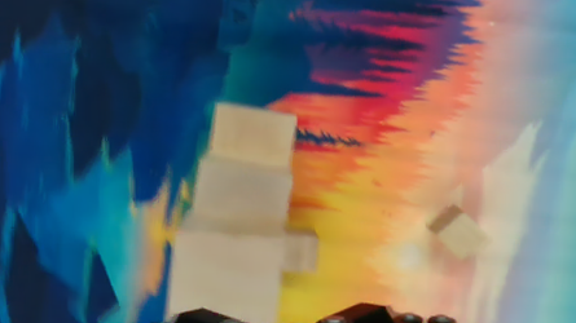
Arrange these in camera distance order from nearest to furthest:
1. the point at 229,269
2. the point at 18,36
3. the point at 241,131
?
the point at 229,269 < the point at 241,131 < the point at 18,36

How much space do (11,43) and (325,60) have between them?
0.250m

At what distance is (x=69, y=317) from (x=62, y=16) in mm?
249

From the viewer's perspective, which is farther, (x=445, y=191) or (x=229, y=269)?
(x=445, y=191)

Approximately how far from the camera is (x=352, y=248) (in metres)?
0.497

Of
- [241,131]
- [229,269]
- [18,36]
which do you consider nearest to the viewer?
[229,269]

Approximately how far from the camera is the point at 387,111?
48.1 centimetres

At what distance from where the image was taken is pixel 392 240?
1.630 ft

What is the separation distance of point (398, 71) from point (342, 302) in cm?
20.2

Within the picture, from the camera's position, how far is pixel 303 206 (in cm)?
49.0

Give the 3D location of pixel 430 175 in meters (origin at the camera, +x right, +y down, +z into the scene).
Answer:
(0.119, 0.011, 0.490)

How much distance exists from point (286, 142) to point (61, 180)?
195 mm

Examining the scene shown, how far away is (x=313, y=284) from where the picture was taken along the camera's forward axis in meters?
0.500

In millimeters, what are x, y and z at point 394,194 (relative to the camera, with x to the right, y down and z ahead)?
(89, 28, 491)

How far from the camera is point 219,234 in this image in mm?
368

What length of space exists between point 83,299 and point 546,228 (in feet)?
1.305

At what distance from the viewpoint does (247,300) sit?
37.4 centimetres

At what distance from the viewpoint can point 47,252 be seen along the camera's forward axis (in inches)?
19.22

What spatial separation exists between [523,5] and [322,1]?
16.2 centimetres

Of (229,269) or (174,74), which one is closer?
(229,269)

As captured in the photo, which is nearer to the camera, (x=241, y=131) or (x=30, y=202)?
(x=241, y=131)

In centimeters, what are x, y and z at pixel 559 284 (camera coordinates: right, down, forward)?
(23.5, 10.7, 50.8)

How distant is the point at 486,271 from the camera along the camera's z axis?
0.503 m
